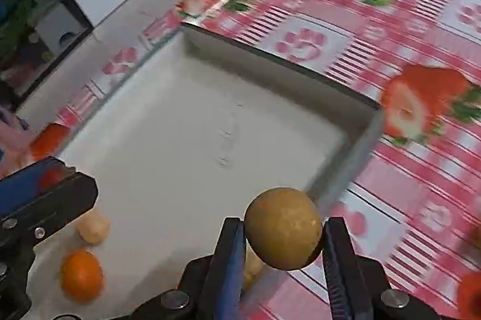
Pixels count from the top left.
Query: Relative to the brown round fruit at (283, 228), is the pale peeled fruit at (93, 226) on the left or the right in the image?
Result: Left
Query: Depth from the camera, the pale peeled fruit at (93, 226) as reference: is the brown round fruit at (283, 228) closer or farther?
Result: Closer
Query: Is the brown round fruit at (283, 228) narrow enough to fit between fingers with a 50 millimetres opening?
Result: Yes
